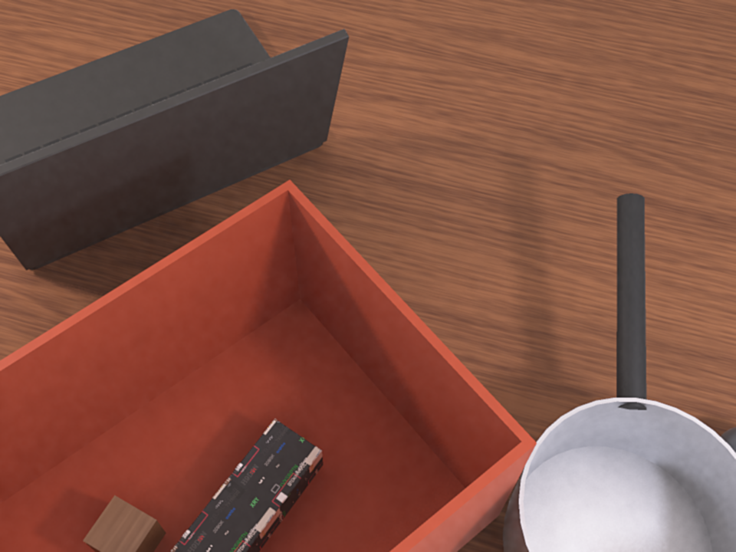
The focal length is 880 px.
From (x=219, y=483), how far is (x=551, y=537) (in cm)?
26.5

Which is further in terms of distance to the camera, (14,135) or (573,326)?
(14,135)

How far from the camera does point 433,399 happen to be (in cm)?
64.7

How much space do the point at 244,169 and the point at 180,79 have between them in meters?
0.146

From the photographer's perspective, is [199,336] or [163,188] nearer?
[199,336]

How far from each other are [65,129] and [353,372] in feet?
1.266

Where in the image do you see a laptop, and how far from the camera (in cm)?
[158, 138], 69.2 cm

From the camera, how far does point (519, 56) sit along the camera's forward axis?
94.7 centimetres

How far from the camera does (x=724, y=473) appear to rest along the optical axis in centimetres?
64.7

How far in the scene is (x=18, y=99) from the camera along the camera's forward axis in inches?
35.14

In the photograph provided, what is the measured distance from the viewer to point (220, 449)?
0.720 meters

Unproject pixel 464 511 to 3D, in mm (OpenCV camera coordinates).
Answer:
(61, 149, 557)

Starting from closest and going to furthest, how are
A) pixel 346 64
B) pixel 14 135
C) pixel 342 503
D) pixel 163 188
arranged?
1. pixel 342 503
2. pixel 163 188
3. pixel 14 135
4. pixel 346 64

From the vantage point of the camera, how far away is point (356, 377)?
0.754 meters

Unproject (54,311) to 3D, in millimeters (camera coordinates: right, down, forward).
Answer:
(-280, 32, 785)

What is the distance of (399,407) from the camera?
73.0cm

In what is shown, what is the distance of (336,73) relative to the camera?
2.446ft

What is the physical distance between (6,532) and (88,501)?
64 mm
